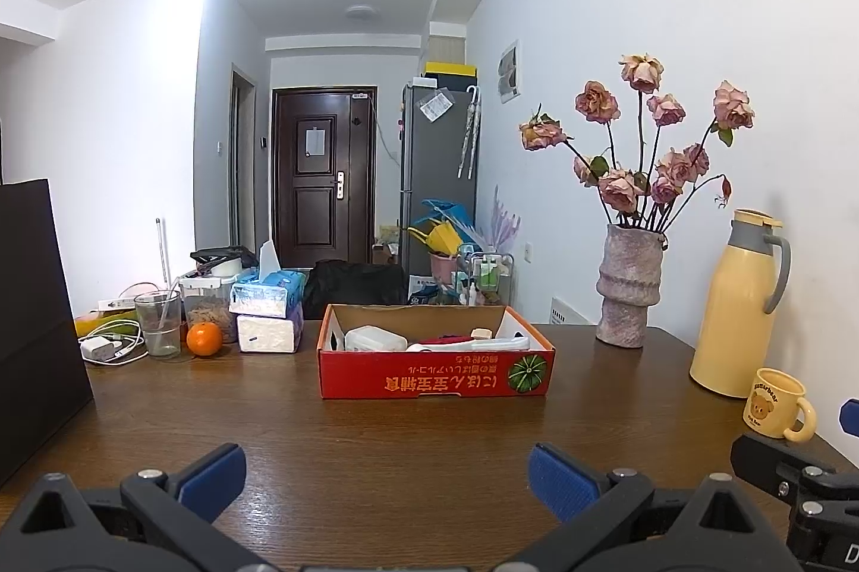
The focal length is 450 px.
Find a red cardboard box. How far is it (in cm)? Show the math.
Position in the image: (346, 373)
Endpoints: (318, 351), (554, 351)
Size in the image = 554 - 318 = 236 px
True size: about 32.1 cm
Depth = focal length * true size / size in the image = 450 * 32.1 / 236 = 61.2 cm
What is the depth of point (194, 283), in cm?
73.1
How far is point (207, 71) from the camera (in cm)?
256.3
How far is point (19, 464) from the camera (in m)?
0.369
